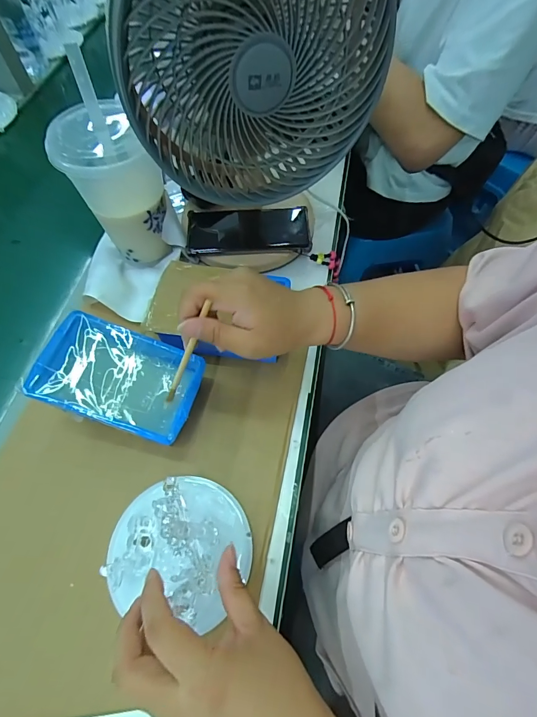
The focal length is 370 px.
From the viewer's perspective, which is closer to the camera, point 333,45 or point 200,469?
point 333,45

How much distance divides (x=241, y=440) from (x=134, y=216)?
0.945 feet

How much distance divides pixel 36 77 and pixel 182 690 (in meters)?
1.051

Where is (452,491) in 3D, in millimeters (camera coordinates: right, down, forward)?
(109, 79, 216)

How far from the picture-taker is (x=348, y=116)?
34.1 cm

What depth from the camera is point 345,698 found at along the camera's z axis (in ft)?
1.196

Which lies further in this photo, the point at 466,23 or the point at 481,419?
the point at 466,23

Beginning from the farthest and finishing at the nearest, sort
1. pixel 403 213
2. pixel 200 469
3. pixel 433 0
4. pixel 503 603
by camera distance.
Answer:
pixel 403 213
pixel 433 0
pixel 200 469
pixel 503 603

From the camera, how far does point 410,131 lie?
19.15 inches

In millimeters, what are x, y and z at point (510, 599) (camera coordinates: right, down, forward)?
(113, 112, 171)

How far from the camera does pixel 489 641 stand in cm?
16.6

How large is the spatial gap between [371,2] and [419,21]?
1.250ft

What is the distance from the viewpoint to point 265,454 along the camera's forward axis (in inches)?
15.34

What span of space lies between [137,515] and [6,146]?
0.762 metres

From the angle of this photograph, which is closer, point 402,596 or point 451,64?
point 402,596

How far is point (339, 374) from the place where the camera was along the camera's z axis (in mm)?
495

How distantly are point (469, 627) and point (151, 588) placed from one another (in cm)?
18.3

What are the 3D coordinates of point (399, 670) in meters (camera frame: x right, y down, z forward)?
(0.071, 0.170, 0.199)

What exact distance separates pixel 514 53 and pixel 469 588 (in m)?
0.552

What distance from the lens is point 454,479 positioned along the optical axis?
8.58 inches

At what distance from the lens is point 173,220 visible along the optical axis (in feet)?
1.546

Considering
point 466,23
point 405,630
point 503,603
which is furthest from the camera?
point 466,23

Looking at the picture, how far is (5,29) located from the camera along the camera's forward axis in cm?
68.4
